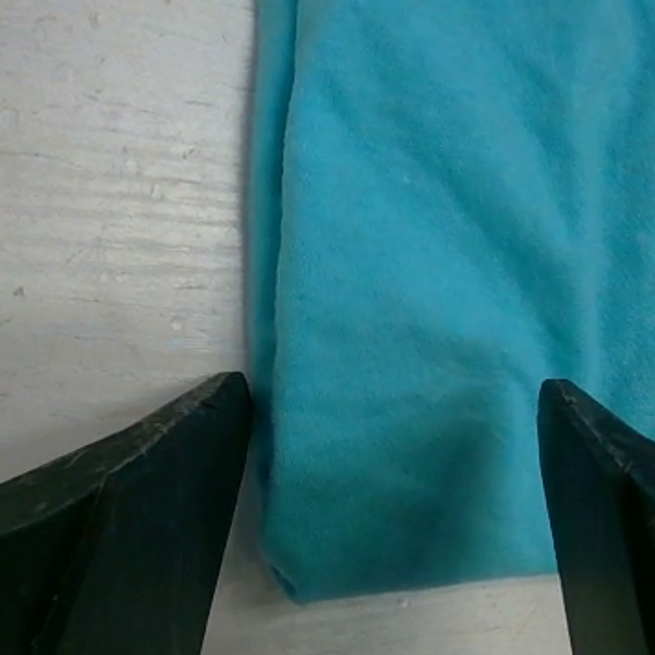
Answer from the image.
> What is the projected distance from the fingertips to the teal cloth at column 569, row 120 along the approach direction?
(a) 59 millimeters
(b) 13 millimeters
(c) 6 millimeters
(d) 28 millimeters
a
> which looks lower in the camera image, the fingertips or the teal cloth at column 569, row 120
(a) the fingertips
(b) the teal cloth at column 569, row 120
a
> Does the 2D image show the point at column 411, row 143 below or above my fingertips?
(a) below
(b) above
b
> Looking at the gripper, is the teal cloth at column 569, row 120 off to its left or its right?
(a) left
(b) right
b
